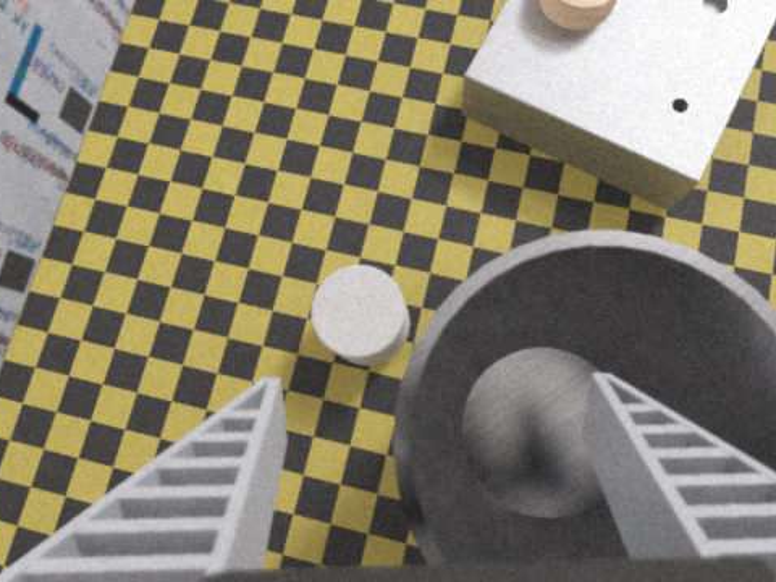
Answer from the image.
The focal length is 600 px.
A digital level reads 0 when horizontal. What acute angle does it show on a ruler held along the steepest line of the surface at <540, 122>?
Approx. 90°

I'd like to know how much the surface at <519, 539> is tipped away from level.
Approx. 81°

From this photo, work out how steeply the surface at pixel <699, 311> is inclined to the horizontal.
Approx. 81°

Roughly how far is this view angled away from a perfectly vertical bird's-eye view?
Approx. 13°

